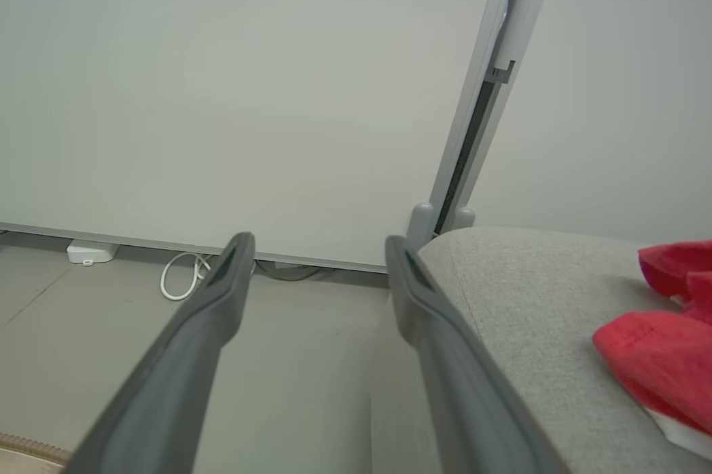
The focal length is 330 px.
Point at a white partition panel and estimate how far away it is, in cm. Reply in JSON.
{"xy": [196, 107], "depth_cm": 56.5}
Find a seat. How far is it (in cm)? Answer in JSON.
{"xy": [523, 304], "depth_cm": 25.2}
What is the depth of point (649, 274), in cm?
25.0
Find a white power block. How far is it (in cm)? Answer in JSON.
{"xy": [92, 252], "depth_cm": 74.3}
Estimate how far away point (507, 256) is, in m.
0.309
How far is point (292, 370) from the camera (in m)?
0.576
